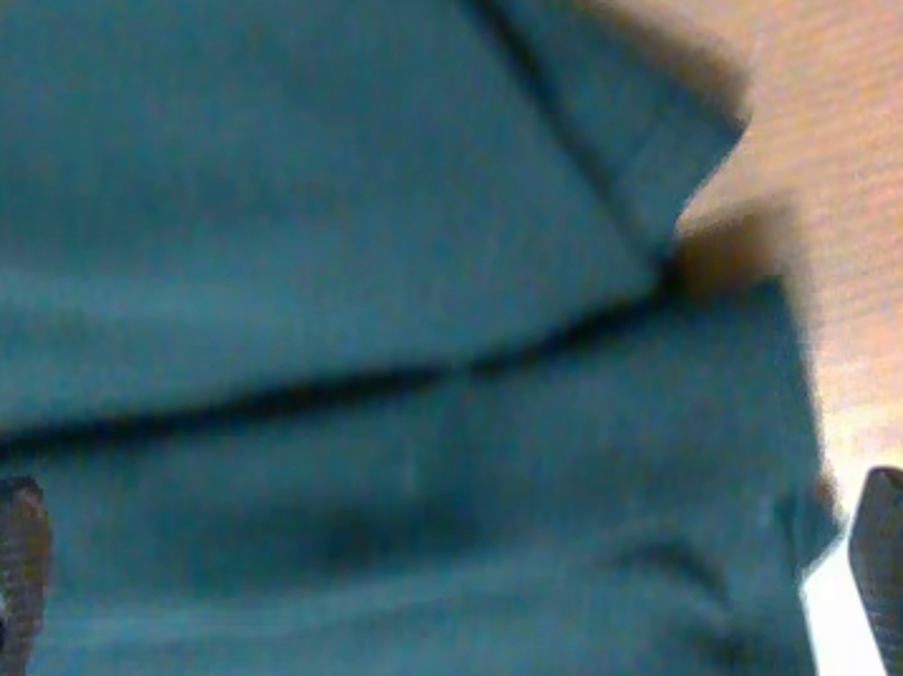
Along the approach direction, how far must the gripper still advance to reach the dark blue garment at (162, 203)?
Approximately 13.7 centimeters.
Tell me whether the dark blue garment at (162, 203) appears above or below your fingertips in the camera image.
Above.
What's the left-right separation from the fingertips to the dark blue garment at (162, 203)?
7.8 centimeters left.
